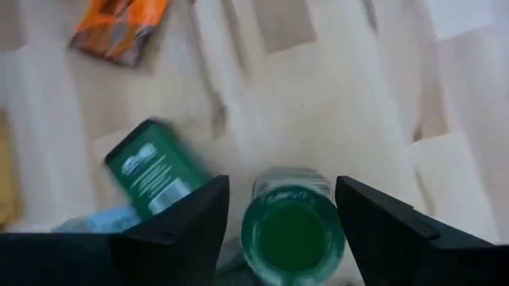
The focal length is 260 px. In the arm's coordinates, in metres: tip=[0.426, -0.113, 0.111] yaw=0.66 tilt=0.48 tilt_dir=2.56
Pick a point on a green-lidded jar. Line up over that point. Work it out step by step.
Green-lidded jar: pixel (292, 233)
Where the gripper would land: (280, 190)
Error right in the picture ~ 0.005 m
Error up in the picture ~ -0.016 m
Picture right, in the arm's axes = (cos(yaw), sin(yaw)) = (cos(0.66), sin(0.66)) = (0.790, 0.613)
Picture up, in the arm's axes = (-sin(yaw), cos(yaw)) = (-0.613, 0.790)
Move = error right * picture right + error up * picture up = 0.005 * (0.790, 0.613) + (-0.016) * (-0.613, 0.790) = (0.014, -0.010) m
Goal = tip + move = (0.426, -0.113) + (0.014, -0.010) = (0.440, -0.123) m
Distance to move = sqrt(0.014**2 + (-0.010)**2) = 0.017 m
Already lined up (within 0.02 m)? 0.017 < 0.02, so yes
